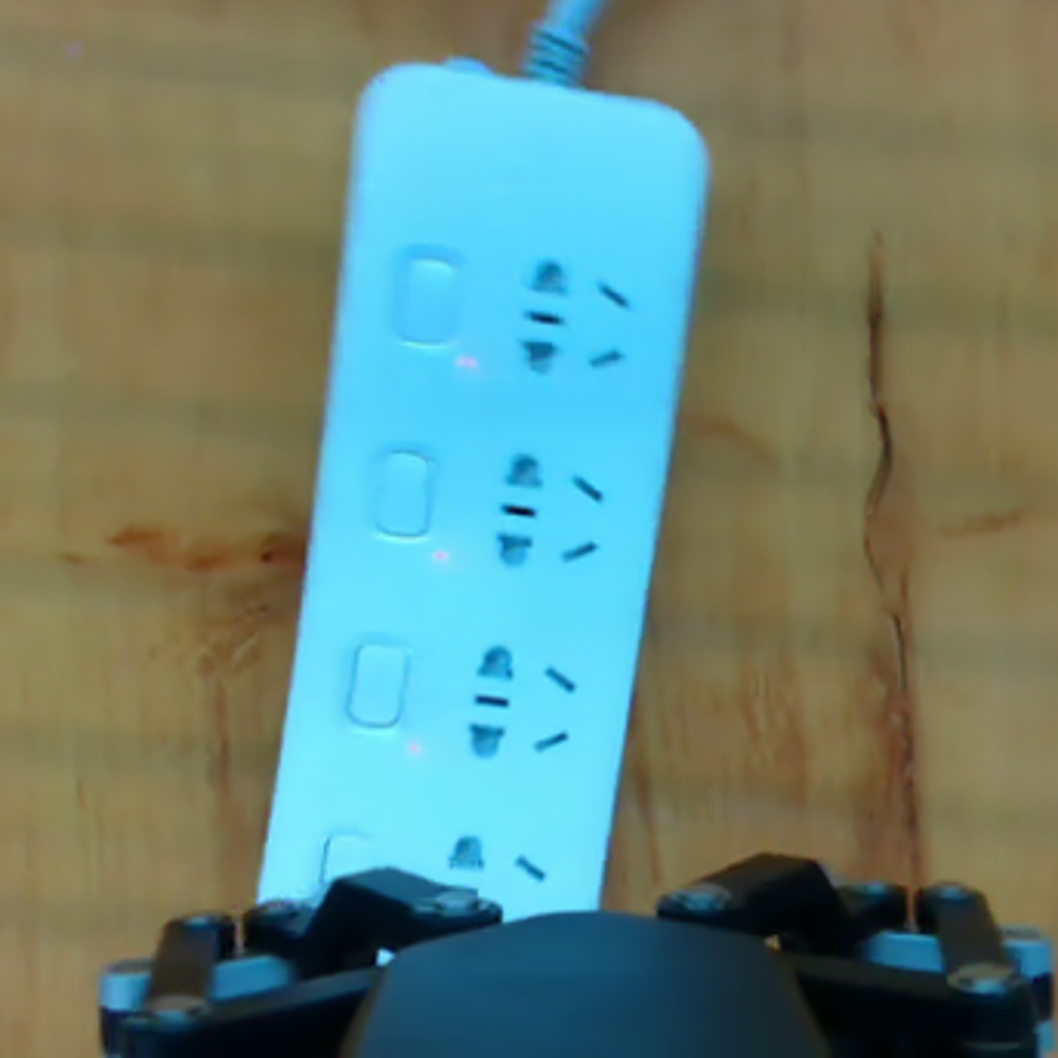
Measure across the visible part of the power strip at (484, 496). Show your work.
True size ≈ 7.4 cm
Opposite edges: (319, 475), (658, 519)
Size in pixels = √((658 - 319)² + (519 - 475)²) = 342 px
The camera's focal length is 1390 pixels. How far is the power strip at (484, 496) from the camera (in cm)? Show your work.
Distance = focal length × true size / size in pixels = 1390 × 7.4 / 342 = 30.1 cm
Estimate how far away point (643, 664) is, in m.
0.34
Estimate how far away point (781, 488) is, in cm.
33.6
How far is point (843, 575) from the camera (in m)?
0.34
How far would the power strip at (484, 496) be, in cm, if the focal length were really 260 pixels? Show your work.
Distance = focal length × true size / size in pixels = 260 × 7.4 / 342 = 5.6 cm
